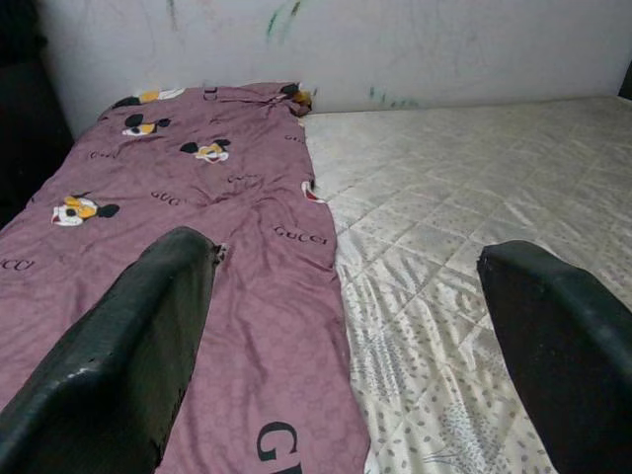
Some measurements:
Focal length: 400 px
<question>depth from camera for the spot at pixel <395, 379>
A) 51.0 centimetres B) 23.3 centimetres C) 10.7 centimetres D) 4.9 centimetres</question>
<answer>A</answer>
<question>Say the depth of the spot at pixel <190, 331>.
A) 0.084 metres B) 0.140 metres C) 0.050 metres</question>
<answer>A</answer>
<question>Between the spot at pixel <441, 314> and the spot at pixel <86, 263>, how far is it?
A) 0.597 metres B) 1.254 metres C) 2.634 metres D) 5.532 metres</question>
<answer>A</answer>
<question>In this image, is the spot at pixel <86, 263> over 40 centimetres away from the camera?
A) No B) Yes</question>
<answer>B</answer>
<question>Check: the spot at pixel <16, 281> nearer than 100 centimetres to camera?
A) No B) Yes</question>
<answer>B</answer>
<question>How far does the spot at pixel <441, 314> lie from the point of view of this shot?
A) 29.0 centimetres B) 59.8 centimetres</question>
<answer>B</answer>
